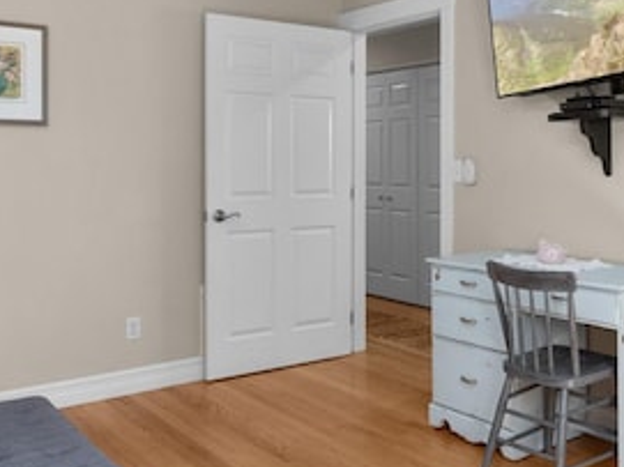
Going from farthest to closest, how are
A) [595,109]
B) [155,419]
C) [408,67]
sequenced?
[408,67], [155,419], [595,109]

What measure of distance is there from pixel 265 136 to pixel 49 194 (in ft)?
3.91

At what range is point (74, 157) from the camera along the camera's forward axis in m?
4.36

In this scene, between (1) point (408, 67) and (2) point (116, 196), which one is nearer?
(2) point (116, 196)

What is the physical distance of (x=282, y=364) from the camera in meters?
4.85

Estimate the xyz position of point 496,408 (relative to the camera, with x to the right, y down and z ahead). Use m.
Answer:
(0.77, 0.73, 3.22)

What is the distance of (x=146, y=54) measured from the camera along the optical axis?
4.50 meters

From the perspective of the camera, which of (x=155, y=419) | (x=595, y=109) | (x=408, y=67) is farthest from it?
(x=408, y=67)

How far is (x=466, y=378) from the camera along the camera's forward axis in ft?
11.3

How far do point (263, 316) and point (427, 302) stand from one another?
222 centimetres

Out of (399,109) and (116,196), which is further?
(399,109)

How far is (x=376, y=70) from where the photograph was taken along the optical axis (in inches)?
284

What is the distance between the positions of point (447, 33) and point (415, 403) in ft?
6.54

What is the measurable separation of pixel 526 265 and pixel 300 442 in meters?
1.27

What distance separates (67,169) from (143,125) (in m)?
0.46

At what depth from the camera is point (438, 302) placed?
142 inches

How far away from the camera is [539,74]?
341 cm

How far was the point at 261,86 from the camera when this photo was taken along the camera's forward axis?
471 cm

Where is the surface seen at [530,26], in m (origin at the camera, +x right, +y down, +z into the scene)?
(0.99, -0.94, 3.39)

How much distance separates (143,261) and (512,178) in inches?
82.2

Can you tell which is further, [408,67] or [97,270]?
[408,67]

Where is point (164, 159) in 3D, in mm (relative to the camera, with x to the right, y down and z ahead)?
(-797, -422, 4594)

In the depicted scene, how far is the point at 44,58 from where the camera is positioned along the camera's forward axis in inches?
167
